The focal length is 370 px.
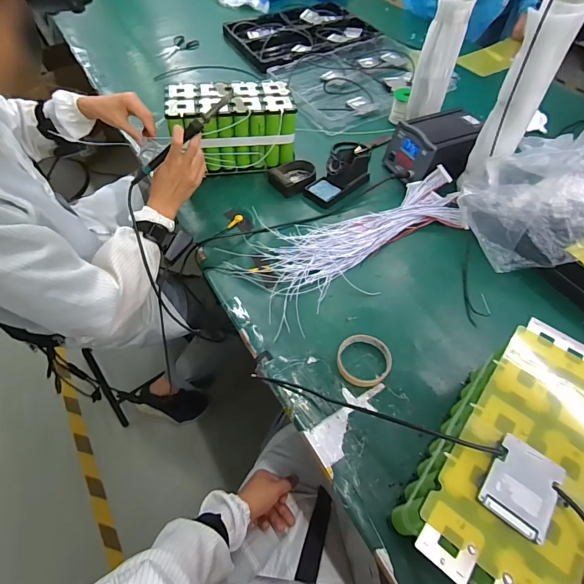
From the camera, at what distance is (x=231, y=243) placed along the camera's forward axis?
2.376 feet

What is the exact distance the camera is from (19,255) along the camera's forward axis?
47.6 cm

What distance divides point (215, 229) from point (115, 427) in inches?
32.71

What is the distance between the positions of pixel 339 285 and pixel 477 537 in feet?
1.367

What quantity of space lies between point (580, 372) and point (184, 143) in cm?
67.3

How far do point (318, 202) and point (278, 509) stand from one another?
0.587 m

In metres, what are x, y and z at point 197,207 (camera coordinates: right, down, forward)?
(-0.204, -0.182, 0.804)

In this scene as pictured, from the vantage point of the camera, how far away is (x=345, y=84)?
1.067m

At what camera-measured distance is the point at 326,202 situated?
0.786 meters

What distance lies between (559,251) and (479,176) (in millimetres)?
193

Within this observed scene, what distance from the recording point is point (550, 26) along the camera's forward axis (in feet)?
1.760

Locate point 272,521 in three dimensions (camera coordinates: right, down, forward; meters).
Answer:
(-0.031, 0.377, 0.610)

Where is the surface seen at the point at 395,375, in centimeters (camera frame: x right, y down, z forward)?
(16.3, 13.2, 58.5)

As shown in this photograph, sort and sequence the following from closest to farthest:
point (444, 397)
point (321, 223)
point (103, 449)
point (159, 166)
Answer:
point (444, 397)
point (159, 166)
point (321, 223)
point (103, 449)

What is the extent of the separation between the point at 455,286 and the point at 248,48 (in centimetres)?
100.4

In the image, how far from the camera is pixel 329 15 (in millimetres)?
1311

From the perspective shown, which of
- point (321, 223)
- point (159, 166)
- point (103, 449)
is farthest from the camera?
point (103, 449)

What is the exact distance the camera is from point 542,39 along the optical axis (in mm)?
554

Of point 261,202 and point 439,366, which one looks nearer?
point 439,366

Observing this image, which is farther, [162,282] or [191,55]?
[191,55]

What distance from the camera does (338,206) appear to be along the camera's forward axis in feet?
2.602

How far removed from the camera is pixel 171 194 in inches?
26.44

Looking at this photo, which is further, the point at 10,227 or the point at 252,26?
the point at 252,26
